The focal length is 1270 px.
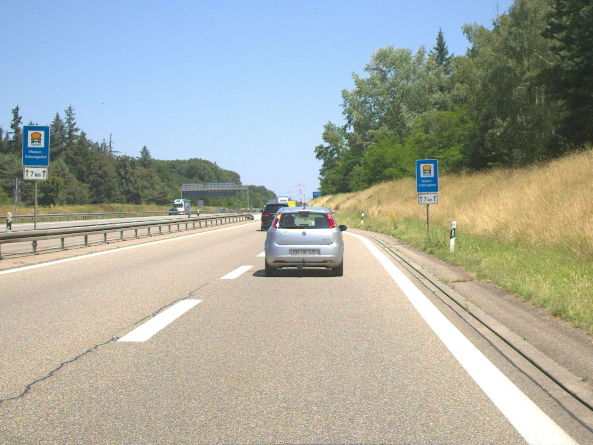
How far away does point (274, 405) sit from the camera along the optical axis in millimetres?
9790

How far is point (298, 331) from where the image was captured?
50.1ft

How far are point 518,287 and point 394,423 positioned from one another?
1241cm

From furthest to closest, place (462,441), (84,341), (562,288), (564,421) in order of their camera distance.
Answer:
(562,288)
(84,341)
(564,421)
(462,441)

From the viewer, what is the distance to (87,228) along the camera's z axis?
44125mm

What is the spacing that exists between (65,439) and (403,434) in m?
2.24

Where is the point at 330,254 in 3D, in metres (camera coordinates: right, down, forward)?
(0.66, 0.64, 25.19)

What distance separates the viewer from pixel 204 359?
40.9 feet

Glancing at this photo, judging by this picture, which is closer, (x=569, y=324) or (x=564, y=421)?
(x=564, y=421)

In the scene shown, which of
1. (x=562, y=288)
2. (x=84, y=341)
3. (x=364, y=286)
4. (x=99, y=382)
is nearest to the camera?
(x=99, y=382)

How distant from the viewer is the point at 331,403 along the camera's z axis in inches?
384

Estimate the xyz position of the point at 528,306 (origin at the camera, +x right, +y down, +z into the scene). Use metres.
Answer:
(3.36, 1.20, 18.39)

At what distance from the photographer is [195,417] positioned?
9.17 meters

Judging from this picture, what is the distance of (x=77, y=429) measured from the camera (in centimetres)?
862

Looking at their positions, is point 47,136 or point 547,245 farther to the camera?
point 47,136

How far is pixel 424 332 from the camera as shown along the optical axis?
49.9 ft

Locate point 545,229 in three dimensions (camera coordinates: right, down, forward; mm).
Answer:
(6287, 170, 32040)

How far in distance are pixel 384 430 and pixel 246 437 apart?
95 centimetres

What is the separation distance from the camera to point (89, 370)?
11.7 metres

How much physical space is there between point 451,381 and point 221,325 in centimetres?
529

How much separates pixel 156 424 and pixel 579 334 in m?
6.94

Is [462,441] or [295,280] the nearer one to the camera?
[462,441]

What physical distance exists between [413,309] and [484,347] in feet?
14.9
